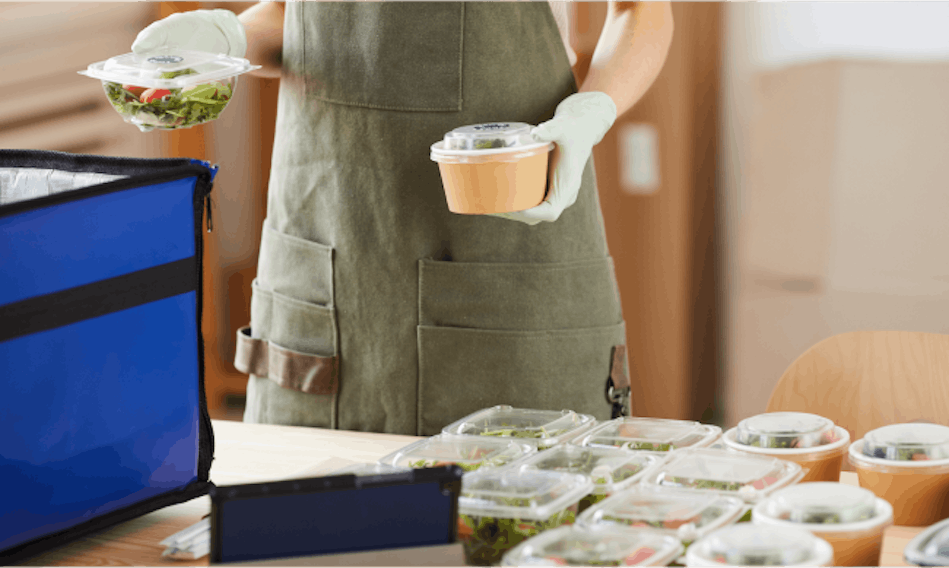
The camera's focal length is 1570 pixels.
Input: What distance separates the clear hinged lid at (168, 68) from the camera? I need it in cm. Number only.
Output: 164.9
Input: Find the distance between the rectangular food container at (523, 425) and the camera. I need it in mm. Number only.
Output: 1507
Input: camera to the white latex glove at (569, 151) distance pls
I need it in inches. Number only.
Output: 64.0
